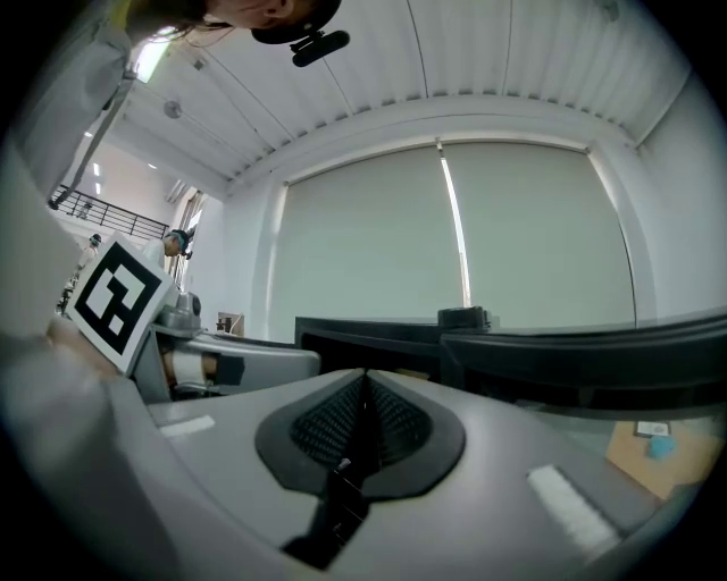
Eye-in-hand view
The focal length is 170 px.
camera range to the spot at (423, 302) = 3.7 ft
which nearer the spot at (403, 152) vs the spot at (357, 337) = the spot at (357, 337)
the spot at (473, 233) z-depth = 3.5 ft
the spot at (403, 152) to the spot at (400, 267) straight line = 3.6 ft
the spot at (395, 240) depth value = 4.1 ft
camera depth of the spot at (374, 275) = 4.2 ft
